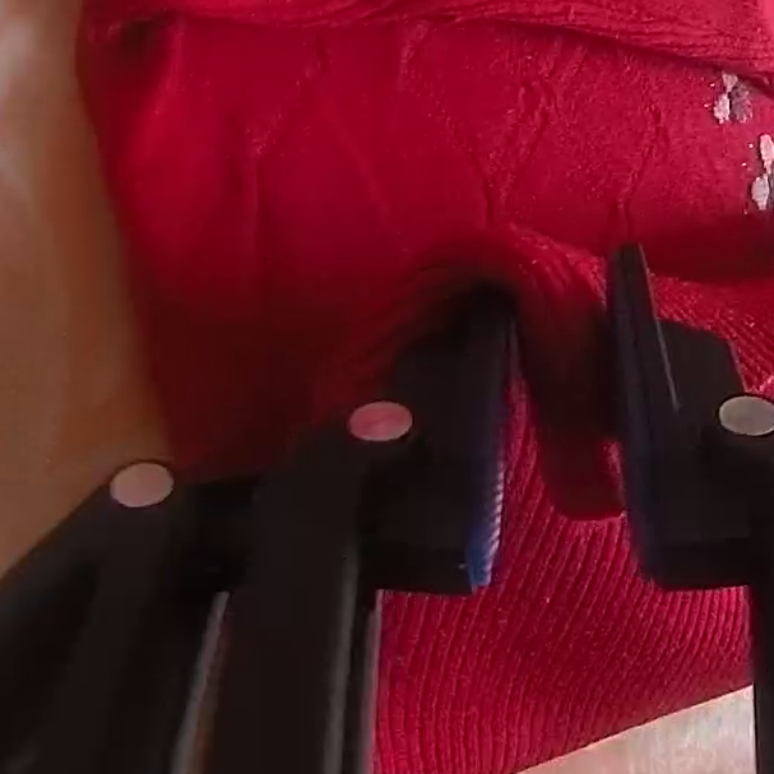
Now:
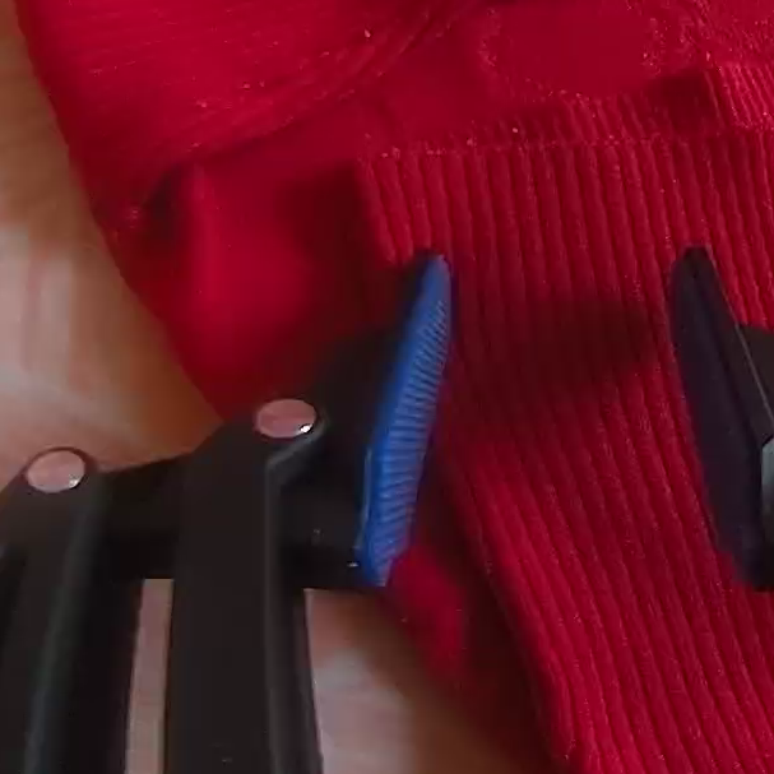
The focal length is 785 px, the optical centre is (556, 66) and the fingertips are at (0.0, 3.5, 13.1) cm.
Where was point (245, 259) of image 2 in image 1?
[186, 115]
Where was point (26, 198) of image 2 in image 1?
out of view
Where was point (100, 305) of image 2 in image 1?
[43, 83]
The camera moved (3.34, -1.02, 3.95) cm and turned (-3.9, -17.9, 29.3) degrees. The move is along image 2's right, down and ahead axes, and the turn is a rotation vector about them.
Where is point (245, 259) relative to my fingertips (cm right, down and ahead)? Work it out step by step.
In image 1: (186, 115)
Lens distortion: significant, but it mostly cancels in the depth
Without the rotation = (186, 115) rotated by (3.9, 17.9, -29.3) degrees = (498, 162)
Parallax in x = 498 - 245 = 253 px
Pixels from centre = 498 - 556 = -58 px
Depth = (focal length * move right - pixels from centre * move ahead) / parallax = (785 * 3.34 - (-58) * 3.95) / 253 = (2621.9 - (-229.1)) / 253 = 2851 / 253 = 11.3 cm
Right of the camera: about -4.9 cm
Down from the camera: about 3.0 cm
From the fingertips = (right, down, depth) - fingertips = (-4.9, 3.0, 11.3) - (0.0, 3.5, 13.1) = (-4.9, -0.5, -1.8) cm
Is that point where the fingertips would close? maybe
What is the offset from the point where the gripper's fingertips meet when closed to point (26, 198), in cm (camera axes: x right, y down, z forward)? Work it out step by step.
In image 1: out of view, so can't triangulate
Depth by eye: about 11.8 cm
Right of the camera: about -9.7 cm
Down from the camera: about 2.4 cm
From the fingertips = (right, down, depth) - fingertips = (-9.7, 2.4, 11.8) - (0.0, 3.5, 13.1) = (-9.7, -1.1, -1.3) cm
Is that point where the fingertips would close? no
